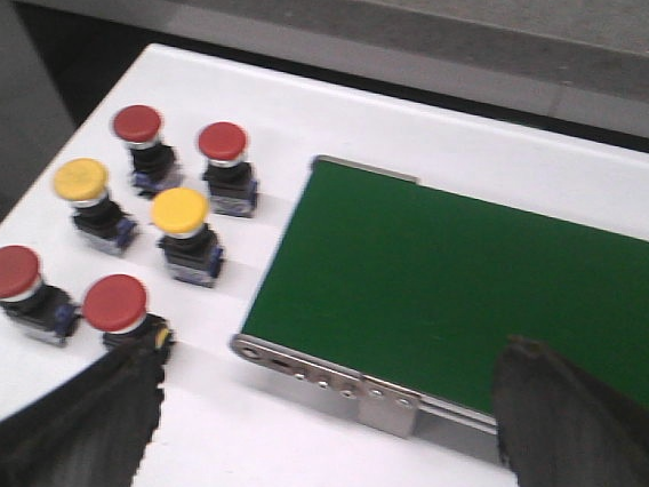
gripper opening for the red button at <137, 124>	3.6 cm
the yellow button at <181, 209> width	3.7 cm
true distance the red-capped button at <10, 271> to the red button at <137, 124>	15.0 cm
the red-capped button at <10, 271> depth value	36.3 cm
